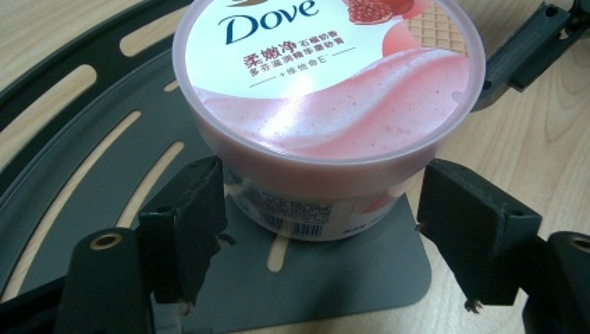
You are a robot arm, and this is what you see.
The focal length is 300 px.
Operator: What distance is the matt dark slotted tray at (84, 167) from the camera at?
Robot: 173 millimeters
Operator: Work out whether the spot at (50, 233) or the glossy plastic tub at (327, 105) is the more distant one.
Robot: The spot at (50, 233)
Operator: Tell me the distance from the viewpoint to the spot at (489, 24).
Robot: 225 millimeters
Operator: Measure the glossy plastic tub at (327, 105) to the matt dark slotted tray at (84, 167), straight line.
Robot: 164 millimeters
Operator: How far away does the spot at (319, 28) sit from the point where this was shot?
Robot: 84 millimeters
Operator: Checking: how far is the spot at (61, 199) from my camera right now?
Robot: 163 millimeters
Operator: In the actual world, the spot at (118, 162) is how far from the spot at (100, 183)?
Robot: 15 millimeters
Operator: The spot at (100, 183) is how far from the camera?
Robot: 167 millimeters
